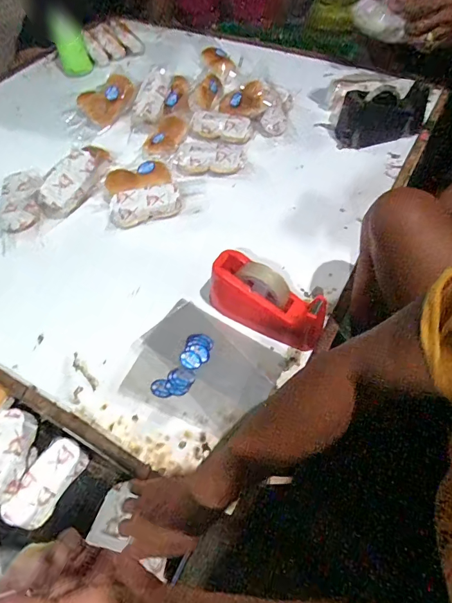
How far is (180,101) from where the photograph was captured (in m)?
0.997

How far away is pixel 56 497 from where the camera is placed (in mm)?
626

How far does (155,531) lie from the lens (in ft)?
1.542

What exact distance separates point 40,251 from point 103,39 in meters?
0.975

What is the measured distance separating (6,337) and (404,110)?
3.330 feet

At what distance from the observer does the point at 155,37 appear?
1562 millimetres

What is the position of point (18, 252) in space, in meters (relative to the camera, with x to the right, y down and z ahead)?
(-0.424, -0.100, 0.791)

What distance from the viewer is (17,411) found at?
0.656 metres

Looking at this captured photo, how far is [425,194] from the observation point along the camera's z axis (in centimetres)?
51.8

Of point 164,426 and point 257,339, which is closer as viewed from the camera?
point 164,426

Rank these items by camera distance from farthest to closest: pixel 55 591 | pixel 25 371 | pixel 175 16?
pixel 175 16 → pixel 25 371 → pixel 55 591

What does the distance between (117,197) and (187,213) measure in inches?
5.80

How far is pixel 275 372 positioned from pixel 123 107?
87.7 centimetres

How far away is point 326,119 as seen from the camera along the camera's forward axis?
1016mm

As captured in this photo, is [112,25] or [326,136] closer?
[326,136]

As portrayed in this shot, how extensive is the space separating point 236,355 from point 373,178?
1.746 feet

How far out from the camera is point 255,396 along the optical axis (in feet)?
2.027

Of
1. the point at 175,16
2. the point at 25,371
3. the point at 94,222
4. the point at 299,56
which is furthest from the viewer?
the point at 175,16

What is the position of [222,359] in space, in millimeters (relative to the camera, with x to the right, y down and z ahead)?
(-6, 98, 649)

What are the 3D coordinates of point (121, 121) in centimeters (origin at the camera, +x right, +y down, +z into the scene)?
(-28.0, -48.7, 102.0)

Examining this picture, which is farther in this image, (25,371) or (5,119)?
(5,119)

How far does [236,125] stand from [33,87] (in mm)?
743

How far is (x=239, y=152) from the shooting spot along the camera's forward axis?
35.34 inches
